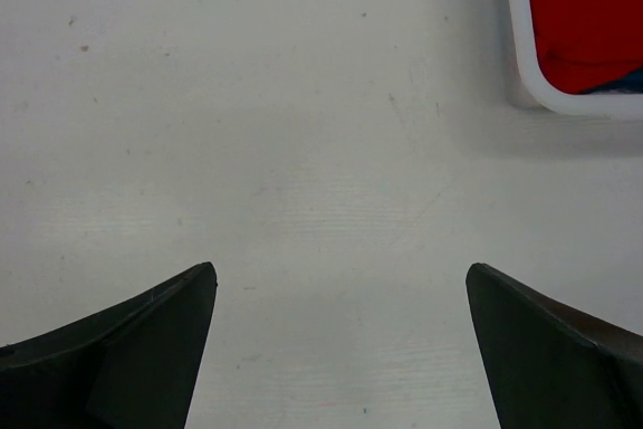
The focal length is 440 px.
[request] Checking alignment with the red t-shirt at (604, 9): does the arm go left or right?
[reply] right
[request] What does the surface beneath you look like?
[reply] It's a flat, pale grey-white surface with small specks and light scratches.
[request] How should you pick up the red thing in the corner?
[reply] It looks like soft fabric, so I should pinch a fold of it and lift it clear of the rim.
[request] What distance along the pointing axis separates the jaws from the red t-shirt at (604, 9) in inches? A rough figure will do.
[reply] approx. 11 inches
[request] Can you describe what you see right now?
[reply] I'm looking down past my two dark gripper fingers, which are spread apart with nothing between them. Most of the view is bare, apart from a white-rimmed container partly visible in the top right corner. It holds something bright red that looks like fabric, with a bit of dark blue beside it.
